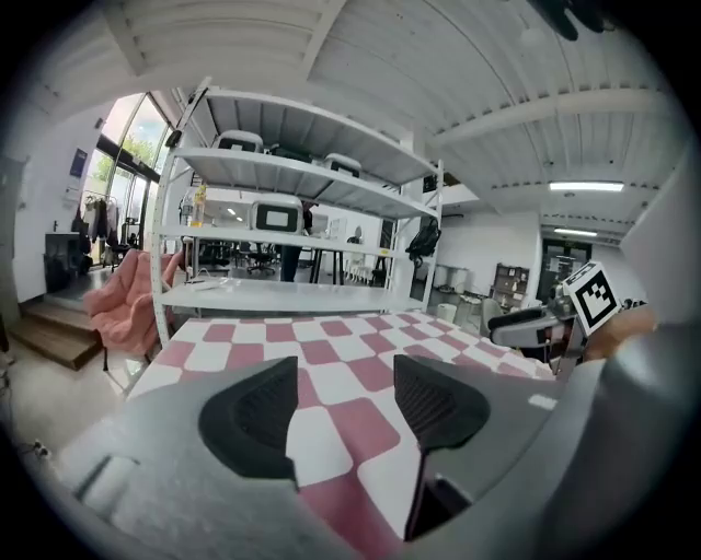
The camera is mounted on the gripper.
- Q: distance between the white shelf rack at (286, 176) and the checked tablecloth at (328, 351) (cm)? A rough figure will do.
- 114 cm
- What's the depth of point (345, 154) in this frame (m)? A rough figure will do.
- Estimated at 1.31 m.
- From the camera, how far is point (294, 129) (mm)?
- Looks like 975 mm.
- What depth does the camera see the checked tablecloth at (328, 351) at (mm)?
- I'd estimate 326 mm.
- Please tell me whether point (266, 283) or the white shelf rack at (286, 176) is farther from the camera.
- I think point (266, 283).
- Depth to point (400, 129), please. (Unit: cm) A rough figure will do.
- About 170 cm from the camera.
